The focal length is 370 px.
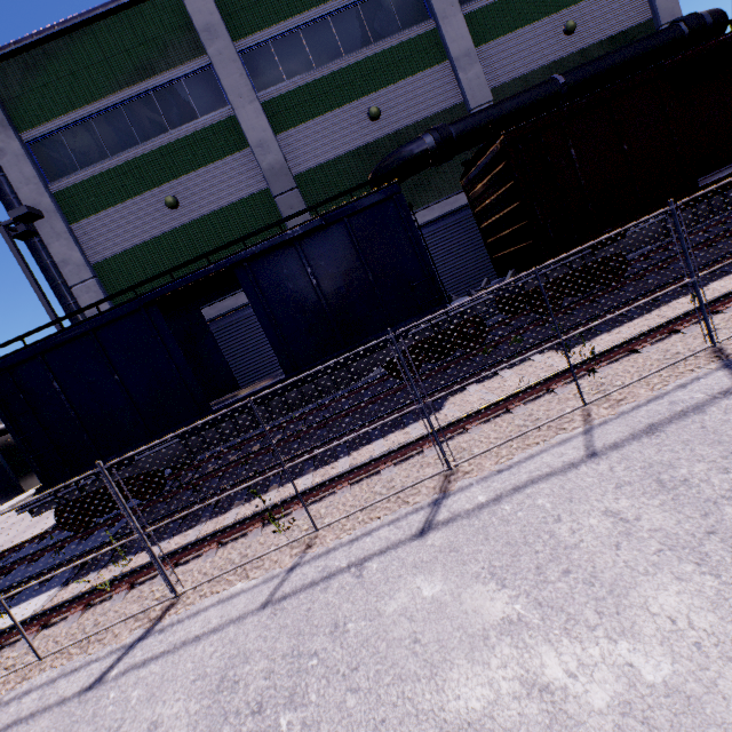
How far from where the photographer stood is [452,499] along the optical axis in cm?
456

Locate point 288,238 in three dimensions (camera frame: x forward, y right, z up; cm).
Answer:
(873, -184, 304)

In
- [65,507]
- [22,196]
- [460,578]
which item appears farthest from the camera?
[22,196]

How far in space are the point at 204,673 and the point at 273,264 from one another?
7.68m

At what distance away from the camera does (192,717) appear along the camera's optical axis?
3264mm

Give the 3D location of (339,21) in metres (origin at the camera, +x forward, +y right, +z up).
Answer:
(13.18, -0.97, 12.42)

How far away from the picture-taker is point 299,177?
13570 millimetres

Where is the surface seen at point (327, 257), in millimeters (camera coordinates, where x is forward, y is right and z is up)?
(9031, -945, 2667)

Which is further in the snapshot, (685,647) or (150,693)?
(150,693)

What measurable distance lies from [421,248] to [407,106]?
802 centimetres

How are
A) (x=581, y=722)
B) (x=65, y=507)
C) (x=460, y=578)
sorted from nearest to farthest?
(x=581, y=722), (x=460, y=578), (x=65, y=507)

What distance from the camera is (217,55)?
41.6 ft

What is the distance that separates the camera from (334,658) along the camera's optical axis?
3.22m

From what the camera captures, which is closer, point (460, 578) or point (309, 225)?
point (460, 578)

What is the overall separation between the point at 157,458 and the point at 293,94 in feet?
42.8

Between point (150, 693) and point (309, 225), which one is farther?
point (309, 225)

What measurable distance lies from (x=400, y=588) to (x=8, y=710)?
507cm

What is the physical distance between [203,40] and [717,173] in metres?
17.7

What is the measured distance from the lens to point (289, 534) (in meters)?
5.31

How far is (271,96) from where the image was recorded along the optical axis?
13164mm

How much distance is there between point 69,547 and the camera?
374 inches

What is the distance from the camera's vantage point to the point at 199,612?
15.1ft

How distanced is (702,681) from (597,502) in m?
1.55
